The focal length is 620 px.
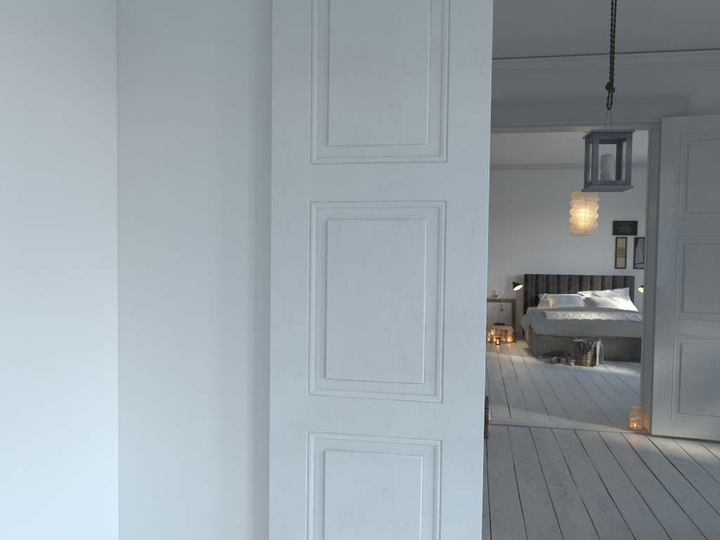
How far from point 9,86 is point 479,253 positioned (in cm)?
135

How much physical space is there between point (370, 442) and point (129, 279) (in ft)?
3.23

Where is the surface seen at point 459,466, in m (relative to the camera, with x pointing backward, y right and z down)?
(-1.87, 0.30, 0.56)

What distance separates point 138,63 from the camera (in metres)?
2.09

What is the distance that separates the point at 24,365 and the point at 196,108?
0.95 m

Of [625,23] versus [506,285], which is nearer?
[625,23]

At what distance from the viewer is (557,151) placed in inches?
347

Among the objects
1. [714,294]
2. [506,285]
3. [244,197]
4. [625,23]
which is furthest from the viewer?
[506,285]

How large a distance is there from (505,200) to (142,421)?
29.2 ft

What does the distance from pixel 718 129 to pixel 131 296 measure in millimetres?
4182

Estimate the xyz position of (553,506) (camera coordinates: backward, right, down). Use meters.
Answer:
(-3.31, 1.03, 1.20)

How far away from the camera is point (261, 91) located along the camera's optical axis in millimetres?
2015

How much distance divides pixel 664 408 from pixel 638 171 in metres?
6.29

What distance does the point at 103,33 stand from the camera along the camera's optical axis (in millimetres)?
2022

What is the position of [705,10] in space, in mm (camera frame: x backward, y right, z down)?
(-3740, 2073, -1623)

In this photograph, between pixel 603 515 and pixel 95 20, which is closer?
pixel 95 20

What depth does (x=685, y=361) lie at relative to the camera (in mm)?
4531

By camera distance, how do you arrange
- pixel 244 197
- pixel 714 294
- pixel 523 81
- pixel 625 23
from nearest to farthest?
pixel 244 197 → pixel 625 23 → pixel 714 294 → pixel 523 81

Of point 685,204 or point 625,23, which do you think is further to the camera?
point 685,204

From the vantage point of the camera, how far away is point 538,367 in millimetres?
7496

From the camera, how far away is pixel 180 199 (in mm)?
2082

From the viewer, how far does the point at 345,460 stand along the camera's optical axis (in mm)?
1935

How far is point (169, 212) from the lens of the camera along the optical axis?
209cm
